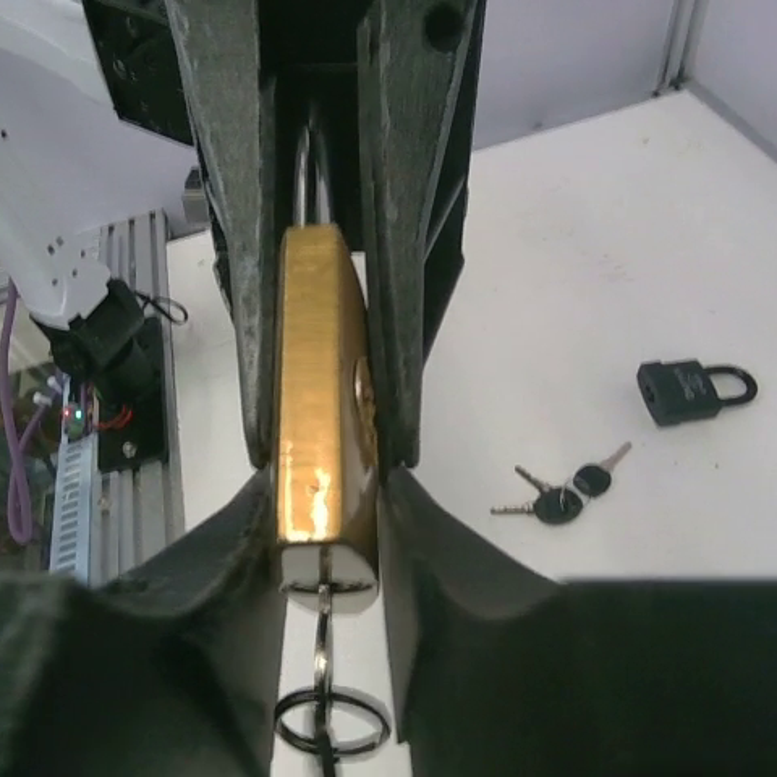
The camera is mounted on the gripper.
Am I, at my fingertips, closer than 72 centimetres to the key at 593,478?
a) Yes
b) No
a
